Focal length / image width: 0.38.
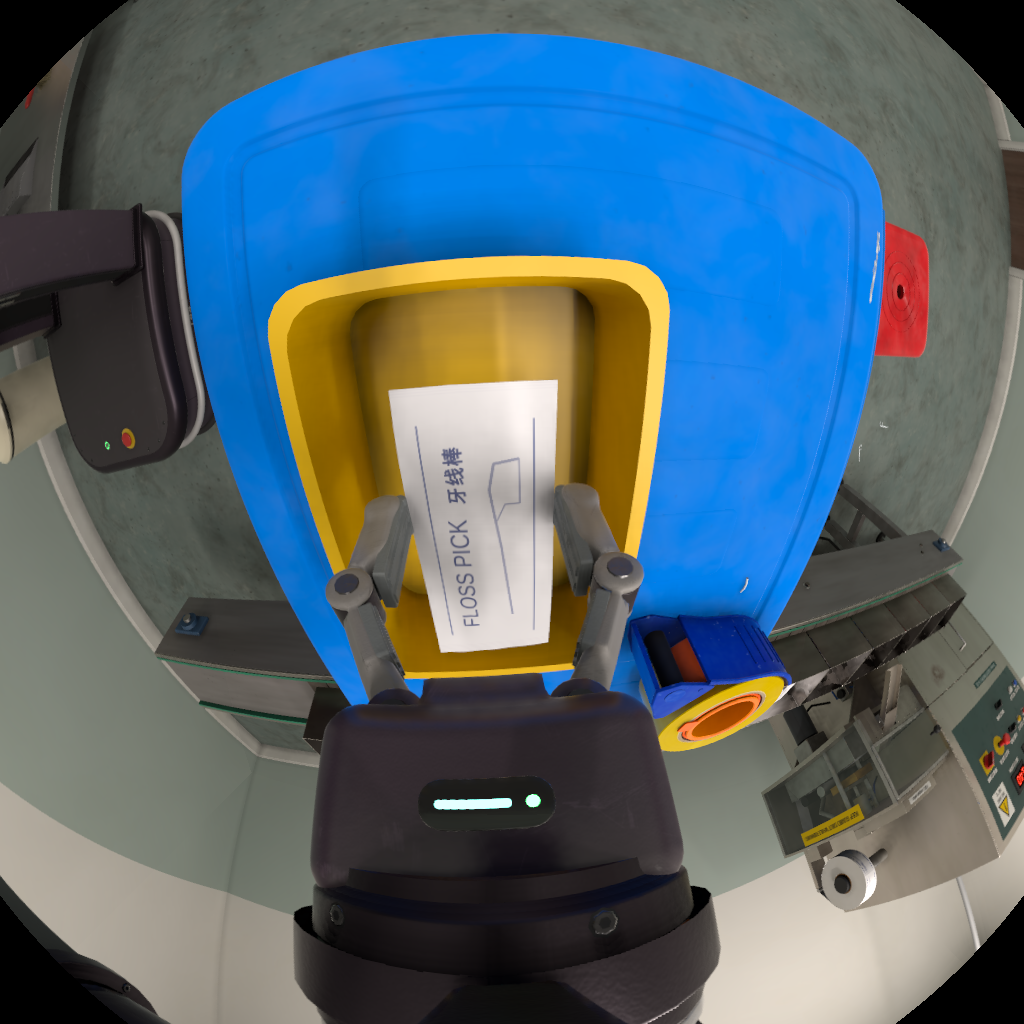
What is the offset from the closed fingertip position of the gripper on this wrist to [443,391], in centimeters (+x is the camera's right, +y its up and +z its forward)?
(-1.0, 3.7, -1.7)

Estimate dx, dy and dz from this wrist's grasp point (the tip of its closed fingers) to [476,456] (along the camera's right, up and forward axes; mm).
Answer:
(-1, 20, -5)

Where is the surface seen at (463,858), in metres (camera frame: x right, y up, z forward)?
(-0.006, -0.046, 0.036)

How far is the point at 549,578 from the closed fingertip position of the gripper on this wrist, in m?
0.04

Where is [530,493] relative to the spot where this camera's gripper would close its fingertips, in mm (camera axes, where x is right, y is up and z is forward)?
(15, 9, 4)

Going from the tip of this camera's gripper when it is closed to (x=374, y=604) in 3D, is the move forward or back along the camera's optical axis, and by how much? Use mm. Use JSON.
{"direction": "back", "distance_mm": 27}

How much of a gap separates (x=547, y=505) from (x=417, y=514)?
0.141 ft

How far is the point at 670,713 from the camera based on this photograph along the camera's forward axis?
0.25m

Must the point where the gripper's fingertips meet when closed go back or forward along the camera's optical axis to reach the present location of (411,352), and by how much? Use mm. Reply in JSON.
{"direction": "forward", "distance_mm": 35}

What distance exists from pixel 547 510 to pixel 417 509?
0.141 feet

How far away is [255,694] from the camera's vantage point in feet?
1.90

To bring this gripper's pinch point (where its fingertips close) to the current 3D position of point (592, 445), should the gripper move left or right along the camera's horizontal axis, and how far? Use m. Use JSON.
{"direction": "right", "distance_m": 0.048}

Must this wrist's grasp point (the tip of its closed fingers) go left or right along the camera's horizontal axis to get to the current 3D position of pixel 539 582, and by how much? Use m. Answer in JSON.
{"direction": "right", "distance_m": 0.020}

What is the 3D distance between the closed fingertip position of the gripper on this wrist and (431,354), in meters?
0.09

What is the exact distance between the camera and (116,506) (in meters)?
0.89

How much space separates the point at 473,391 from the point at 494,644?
0.11m

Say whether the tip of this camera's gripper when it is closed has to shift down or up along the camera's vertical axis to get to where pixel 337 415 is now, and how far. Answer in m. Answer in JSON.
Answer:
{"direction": "up", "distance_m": 0.042}

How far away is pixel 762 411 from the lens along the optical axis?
0.18 m

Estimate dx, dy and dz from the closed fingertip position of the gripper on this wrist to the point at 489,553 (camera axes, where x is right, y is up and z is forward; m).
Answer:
(0.002, -0.011, 0.014)

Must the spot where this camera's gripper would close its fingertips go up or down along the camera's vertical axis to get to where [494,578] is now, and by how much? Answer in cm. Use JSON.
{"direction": "down", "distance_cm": 2.1}
